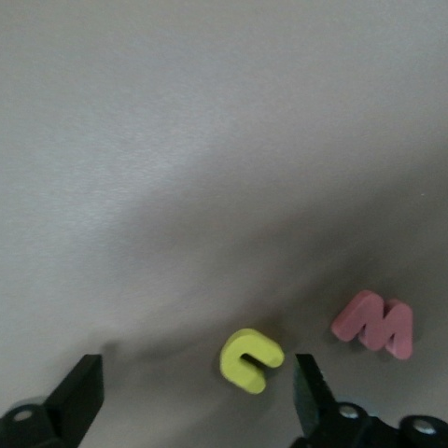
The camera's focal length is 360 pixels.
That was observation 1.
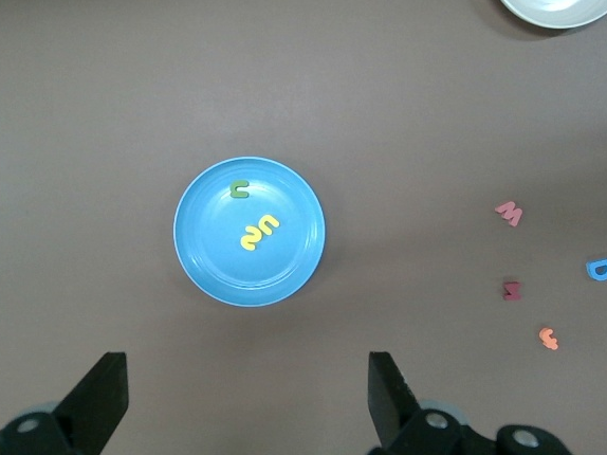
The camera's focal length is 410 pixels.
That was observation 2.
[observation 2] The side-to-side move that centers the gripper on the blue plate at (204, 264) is 8 cm left.
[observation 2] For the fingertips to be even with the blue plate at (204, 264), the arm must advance 38 cm.
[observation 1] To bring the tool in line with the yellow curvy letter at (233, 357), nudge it right.
